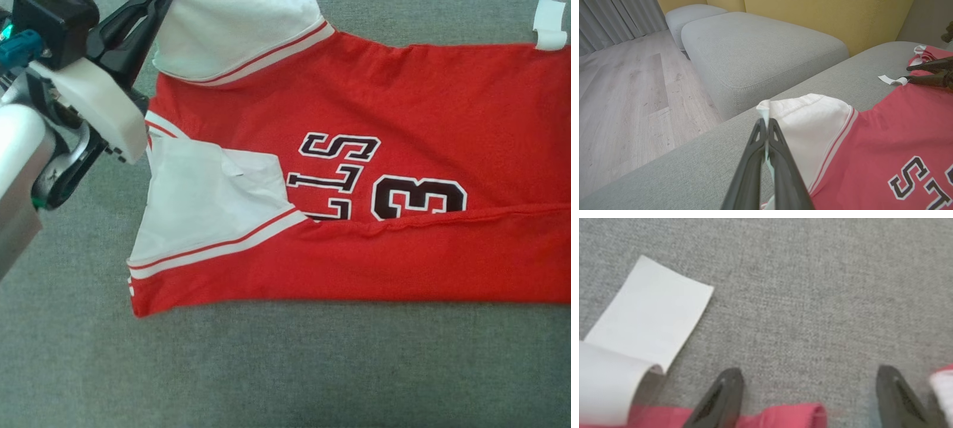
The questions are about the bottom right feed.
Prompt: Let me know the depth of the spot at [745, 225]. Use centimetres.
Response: Around 13.6 cm.

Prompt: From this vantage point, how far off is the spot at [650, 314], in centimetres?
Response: 10.8 cm.

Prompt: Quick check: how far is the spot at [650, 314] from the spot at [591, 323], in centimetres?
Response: 1.7 cm

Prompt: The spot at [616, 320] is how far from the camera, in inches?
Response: Its depth is about 4.2 in.

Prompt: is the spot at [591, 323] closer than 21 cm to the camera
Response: Yep

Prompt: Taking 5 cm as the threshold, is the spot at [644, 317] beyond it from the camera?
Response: Yep

